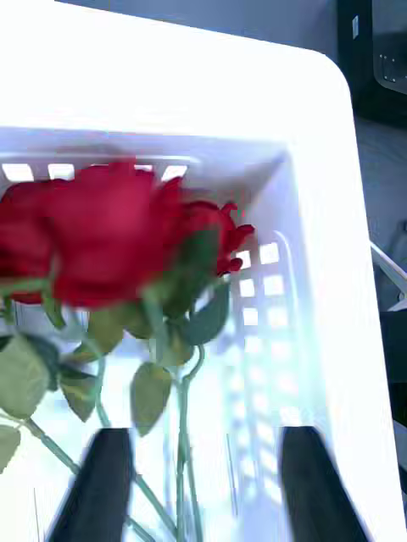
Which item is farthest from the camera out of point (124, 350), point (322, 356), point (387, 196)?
point (387, 196)

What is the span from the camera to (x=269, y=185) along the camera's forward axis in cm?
24.3

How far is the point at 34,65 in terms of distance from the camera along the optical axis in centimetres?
27.6

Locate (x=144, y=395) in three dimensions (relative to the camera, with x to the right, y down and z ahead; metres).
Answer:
(-0.045, 0.102, 0.273)

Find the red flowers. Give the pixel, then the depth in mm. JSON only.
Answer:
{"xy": [102, 233], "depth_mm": 153}

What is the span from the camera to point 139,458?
27.1 centimetres

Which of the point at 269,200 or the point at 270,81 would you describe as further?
the point at 270,81

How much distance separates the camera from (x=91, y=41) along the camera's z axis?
0.295m

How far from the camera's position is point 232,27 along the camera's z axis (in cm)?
127.3

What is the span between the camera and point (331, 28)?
1422 millimetres

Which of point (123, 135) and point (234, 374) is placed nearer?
point (123, 135)

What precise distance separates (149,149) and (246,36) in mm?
1402

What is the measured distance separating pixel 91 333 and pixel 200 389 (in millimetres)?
108

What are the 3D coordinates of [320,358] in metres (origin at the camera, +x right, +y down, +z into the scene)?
(0.079, 0.057, 0.218)

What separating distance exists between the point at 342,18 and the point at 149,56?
152.5cm

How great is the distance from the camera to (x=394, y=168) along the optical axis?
4.788 ft

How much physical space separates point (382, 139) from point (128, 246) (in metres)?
1.650

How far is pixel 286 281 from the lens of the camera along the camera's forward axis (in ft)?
0.793
